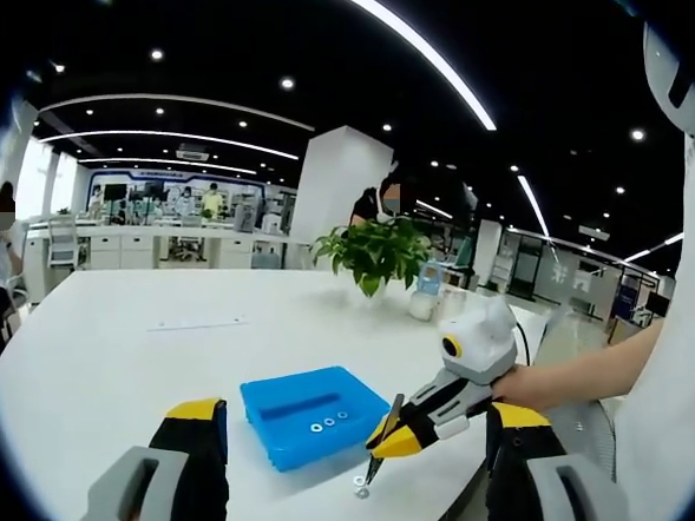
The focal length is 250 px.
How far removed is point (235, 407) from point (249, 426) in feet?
0.142

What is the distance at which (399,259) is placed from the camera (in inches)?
30.87

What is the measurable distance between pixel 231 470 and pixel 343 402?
0.208 metres

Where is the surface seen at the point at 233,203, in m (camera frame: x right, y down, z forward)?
(-2.693, -1.392, 5.332)

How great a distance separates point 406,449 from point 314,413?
17.0cm

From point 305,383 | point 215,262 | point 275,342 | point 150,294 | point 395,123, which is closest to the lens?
point 305,383

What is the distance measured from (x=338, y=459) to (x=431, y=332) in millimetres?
561

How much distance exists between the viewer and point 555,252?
4.147 metres

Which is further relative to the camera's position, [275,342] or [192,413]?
[275,342]

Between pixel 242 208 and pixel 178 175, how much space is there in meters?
3.265

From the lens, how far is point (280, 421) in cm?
27.6

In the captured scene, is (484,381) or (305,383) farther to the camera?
(305,383)

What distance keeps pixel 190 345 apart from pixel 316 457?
1.113 feet

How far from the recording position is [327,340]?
568 millimetres

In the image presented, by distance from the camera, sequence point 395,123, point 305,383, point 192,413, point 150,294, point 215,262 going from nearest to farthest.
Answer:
point 192,413 → point 305,383 → point 150,294 → point 215,262 → point 395,123

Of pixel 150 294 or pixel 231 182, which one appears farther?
pixel 231 182

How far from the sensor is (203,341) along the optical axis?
1.430 feet

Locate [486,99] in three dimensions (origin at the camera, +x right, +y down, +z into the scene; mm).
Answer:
(1394, -1729, 1889)

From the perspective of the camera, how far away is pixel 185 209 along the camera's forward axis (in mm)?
4600

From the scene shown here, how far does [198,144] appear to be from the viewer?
4.531 m

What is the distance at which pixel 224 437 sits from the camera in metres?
0.076

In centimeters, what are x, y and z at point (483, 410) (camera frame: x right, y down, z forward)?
(13.6, 14.8, 18.8)

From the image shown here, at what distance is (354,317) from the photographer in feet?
2.462
